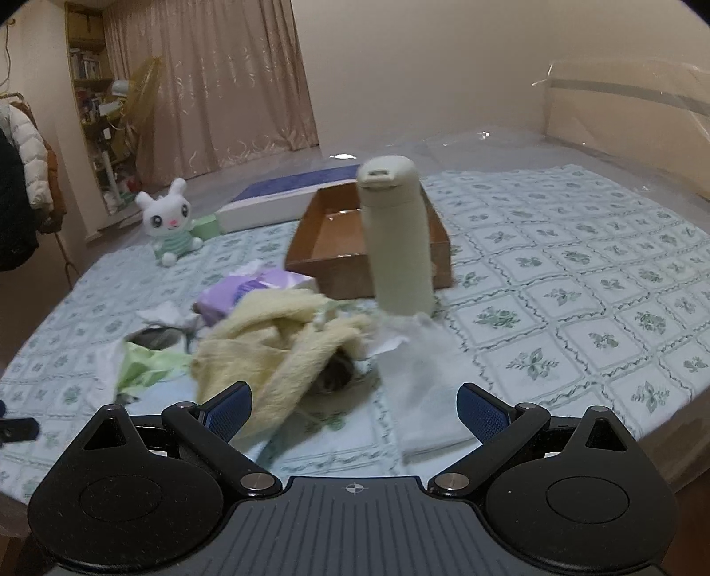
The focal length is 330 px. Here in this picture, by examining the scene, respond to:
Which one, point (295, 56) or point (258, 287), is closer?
point (258, 287)

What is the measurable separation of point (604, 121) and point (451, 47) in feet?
2.58

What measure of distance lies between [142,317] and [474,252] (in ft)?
1.58

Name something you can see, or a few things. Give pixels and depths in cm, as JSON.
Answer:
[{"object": "white plush rabbit", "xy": [171, 222], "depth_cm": 64.6}, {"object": "folded white cloth", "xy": [426, 390], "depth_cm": 25.4}, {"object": "open cardboard box", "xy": [337, 239], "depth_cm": 59.3}, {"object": "crumpled yellow towel", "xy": [284, 337], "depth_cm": 28.9}, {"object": "cream flask", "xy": [400, 239], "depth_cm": 31.6}]

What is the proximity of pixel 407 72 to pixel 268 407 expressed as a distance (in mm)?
1563

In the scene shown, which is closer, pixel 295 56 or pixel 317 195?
pixel 317 195

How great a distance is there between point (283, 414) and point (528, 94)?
73.54 inches

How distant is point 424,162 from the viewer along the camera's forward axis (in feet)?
3.33

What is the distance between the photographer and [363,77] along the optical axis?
1.25 meters

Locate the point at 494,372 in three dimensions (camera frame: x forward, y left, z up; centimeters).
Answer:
(28.7, -13.2, -6.1)

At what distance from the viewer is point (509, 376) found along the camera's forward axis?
279 millimetres

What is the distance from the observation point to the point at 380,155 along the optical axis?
1243 millimetres

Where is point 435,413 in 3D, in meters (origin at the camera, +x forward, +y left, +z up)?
(0.241, -0.063, -0.082)

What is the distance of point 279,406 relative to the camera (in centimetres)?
24.7

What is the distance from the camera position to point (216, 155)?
200.7 centimetres

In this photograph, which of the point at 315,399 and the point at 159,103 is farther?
the point at 159,103

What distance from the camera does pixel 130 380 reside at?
329 millimetres

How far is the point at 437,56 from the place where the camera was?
1197 mm
